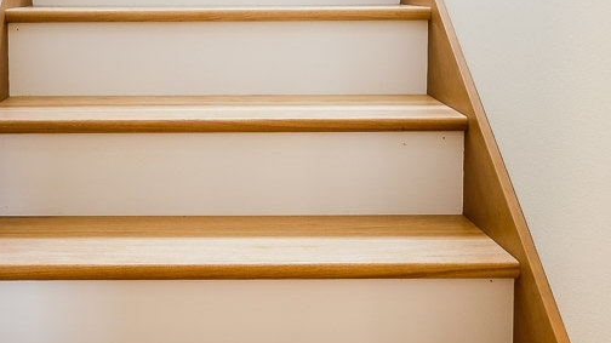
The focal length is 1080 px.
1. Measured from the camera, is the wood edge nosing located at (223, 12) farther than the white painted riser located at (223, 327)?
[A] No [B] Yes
[B] Yes
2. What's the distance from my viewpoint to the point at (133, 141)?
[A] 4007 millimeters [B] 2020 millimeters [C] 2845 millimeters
[B] 2020 millimeters
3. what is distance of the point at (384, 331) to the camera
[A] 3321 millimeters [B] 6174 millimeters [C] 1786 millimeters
[C] 1786 millimeters
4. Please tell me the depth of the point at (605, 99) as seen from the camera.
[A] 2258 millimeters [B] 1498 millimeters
[B] 1498 millimeters
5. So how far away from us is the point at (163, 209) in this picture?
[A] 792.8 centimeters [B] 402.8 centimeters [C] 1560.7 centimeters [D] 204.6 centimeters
[D] 204.6 centimeters
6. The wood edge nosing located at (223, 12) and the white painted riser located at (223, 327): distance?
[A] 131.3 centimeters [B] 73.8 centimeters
[B] 73.8 centimeters
